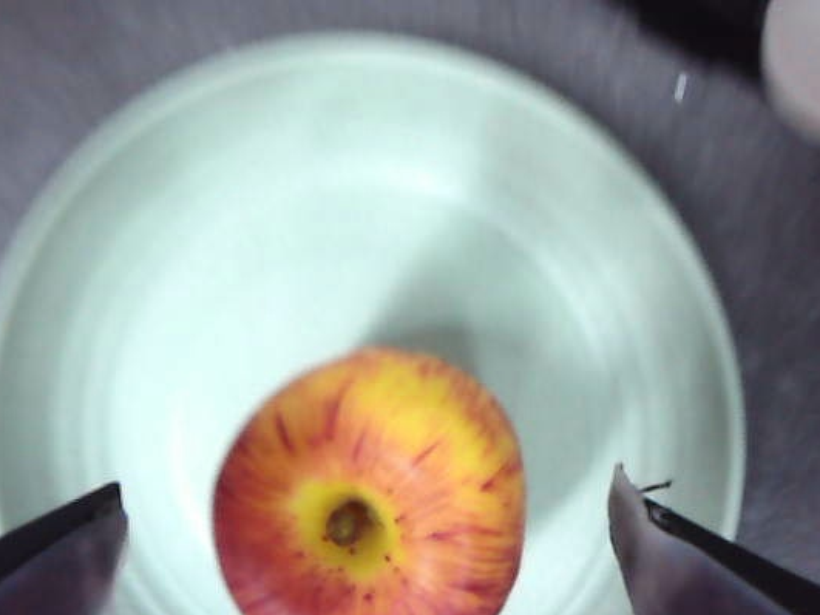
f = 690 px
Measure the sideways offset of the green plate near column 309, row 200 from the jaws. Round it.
2 centimeters left.
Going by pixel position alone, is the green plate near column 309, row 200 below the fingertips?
No.
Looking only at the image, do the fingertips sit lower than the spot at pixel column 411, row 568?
No.
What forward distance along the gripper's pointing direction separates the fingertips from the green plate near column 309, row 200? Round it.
Approximately 9 centimeters.
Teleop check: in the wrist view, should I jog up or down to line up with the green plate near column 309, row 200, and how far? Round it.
5 centimeters up.
